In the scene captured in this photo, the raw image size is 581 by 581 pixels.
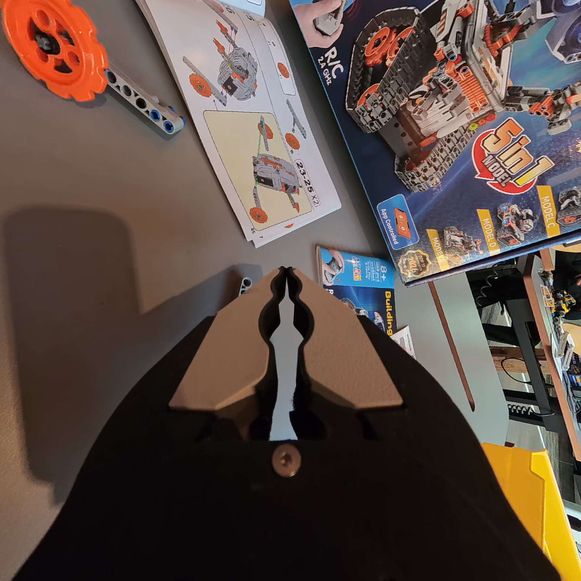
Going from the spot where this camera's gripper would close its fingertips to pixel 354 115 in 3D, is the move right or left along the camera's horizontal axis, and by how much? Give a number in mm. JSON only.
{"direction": "right", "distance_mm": 63}

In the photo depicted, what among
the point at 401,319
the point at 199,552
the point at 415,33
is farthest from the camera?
the point at 401,319

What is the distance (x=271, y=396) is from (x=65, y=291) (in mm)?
114

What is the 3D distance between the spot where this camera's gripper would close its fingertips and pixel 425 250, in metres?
0.177

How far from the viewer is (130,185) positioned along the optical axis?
0.140 meters

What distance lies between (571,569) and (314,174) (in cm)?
52.4

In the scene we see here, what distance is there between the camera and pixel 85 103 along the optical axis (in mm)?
132

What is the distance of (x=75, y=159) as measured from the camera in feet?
0.414

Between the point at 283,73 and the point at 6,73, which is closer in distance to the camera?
the point at 6,73

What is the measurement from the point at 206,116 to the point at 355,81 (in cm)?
14.6

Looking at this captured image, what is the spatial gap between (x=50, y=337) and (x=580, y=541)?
4662 millimetres

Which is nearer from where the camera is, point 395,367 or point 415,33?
point 395,367

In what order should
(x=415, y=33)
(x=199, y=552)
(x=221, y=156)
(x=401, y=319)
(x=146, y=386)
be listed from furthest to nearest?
(x=401, y=319)
(x=415, y=33)
(x=221, y=156)
(x=146, y=386)
(x=199, y=552)

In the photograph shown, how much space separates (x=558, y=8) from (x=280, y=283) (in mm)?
274

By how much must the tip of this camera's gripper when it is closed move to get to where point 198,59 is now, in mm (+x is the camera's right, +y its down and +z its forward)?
(-62, -146, 15)

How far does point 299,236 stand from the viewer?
21.9 cm

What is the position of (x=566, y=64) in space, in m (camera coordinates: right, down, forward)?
(0.200, -0.164, 0.176)

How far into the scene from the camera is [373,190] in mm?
251

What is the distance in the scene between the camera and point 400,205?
0.811 ft

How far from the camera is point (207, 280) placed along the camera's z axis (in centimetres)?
16.1

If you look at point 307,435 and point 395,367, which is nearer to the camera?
point 395,367

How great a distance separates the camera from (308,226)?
22.8cm

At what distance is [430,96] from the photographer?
0.208 m

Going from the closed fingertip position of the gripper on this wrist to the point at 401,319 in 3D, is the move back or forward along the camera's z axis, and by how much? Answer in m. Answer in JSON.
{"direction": "forward", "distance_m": 0.155}

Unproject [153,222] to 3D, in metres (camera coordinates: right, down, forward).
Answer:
(-0.082, -0.041, 0.145)

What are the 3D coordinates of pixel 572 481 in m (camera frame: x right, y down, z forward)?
(4.524, 3.067, 3.913)

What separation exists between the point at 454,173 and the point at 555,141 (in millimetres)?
67
